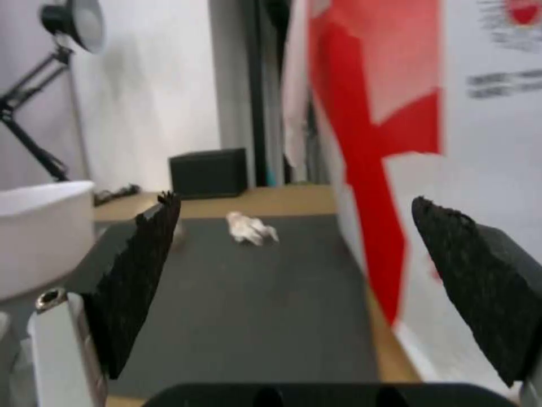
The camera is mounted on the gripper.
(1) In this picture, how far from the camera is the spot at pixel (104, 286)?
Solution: 7.4 centimetres
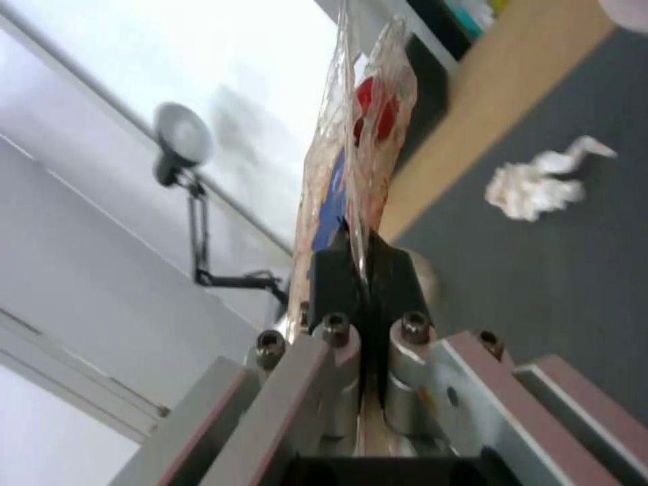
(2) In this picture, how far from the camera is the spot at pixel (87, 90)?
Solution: 90.4 centimetres
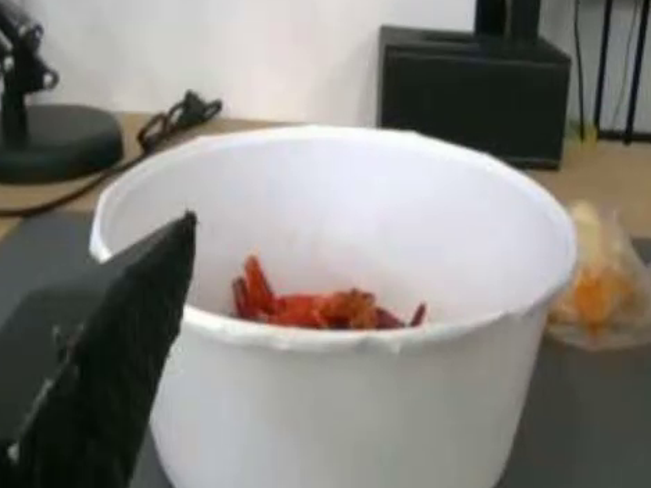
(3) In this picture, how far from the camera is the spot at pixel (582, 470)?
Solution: 33.0 centimetres
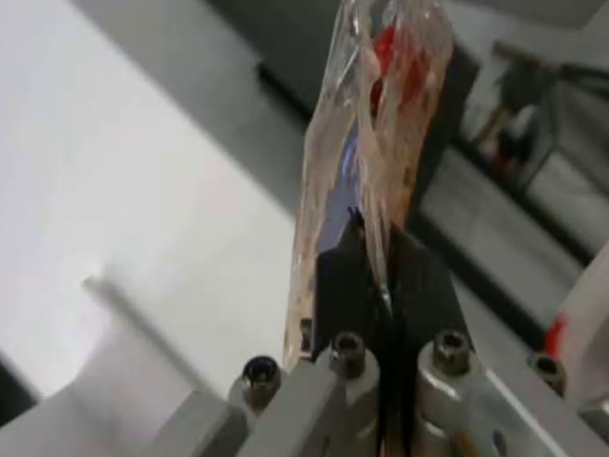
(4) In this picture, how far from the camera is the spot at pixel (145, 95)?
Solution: 96.5 centimetres
